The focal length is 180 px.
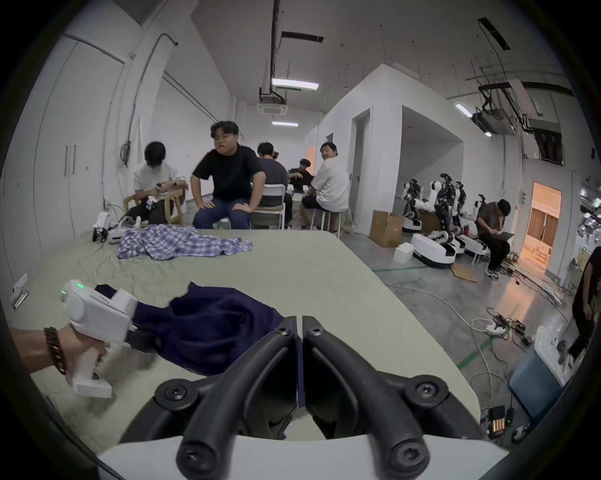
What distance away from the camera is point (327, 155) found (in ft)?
6.79

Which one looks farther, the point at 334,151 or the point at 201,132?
the point at 201,132

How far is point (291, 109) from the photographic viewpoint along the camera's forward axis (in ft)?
23.75

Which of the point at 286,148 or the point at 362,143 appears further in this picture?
the point at 286,148

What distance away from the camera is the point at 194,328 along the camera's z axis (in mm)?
246

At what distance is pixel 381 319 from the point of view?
403mm

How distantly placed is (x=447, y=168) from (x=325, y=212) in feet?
11.13

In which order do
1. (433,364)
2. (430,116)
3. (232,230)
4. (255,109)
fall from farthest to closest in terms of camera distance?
(255,109), (430,116), (232,230), (433,364)

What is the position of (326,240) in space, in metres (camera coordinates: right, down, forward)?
(0.142, 0.001, 0.960)

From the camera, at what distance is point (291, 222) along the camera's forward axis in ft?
8.91

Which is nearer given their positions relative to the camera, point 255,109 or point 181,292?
point 181,292

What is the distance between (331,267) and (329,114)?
18.199 feet

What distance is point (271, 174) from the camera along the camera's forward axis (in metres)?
1.82

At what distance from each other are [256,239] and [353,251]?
154.4 centimetres

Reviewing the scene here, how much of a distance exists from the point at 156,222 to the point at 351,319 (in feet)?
5.05

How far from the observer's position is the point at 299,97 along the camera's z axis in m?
6.29

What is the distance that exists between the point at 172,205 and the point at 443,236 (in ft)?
9.94

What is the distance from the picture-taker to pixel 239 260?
673 mm

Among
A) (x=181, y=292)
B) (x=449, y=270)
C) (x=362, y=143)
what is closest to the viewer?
(x=181, y=292)

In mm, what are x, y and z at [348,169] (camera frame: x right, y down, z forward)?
(1047, -1560, 3596)

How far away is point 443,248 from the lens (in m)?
1.69

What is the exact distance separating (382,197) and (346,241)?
3.107ft

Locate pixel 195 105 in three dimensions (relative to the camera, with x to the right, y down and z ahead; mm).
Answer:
(-3218, -4146, 3781)
